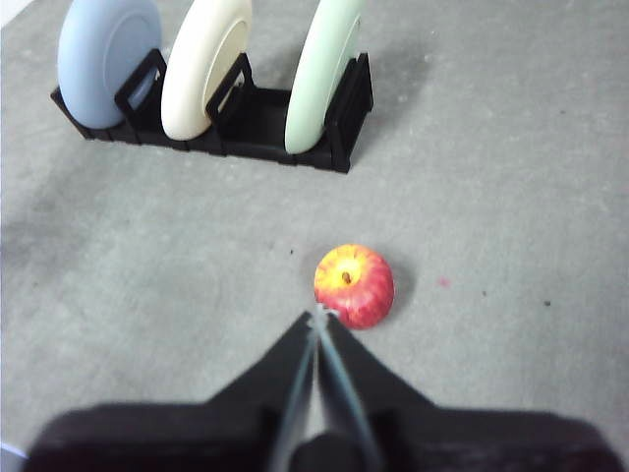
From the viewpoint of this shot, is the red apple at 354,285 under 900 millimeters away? Yes
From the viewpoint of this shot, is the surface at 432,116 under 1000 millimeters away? Yes
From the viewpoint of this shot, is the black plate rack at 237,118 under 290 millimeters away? No
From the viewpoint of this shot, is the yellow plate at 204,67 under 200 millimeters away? No
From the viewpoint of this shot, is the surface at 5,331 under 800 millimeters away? Yes
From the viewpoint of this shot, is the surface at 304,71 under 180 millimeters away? No
